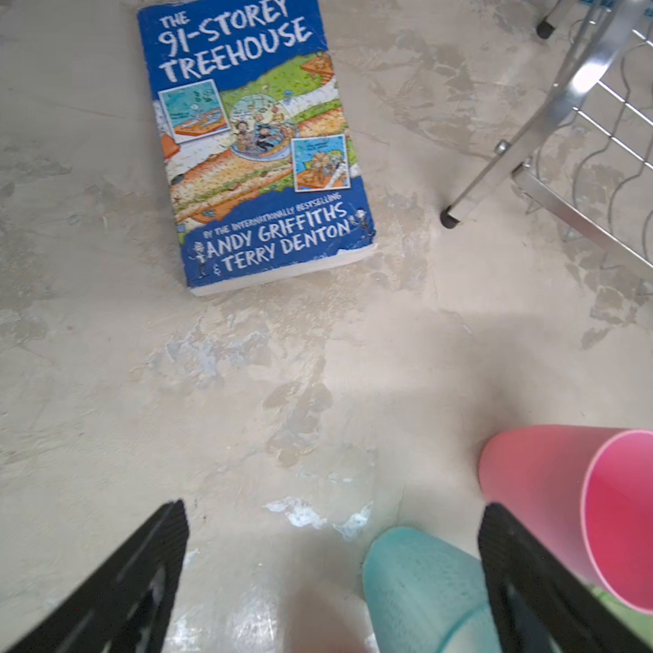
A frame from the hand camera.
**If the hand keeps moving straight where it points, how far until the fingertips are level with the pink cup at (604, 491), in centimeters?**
About 10.3 cm

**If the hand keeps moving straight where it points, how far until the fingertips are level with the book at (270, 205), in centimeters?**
About 19.2 cm

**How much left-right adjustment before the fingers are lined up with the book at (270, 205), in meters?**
Left 0.038 m

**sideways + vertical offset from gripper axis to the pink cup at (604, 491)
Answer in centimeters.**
Right 18.3 cm, down 11.7 cm

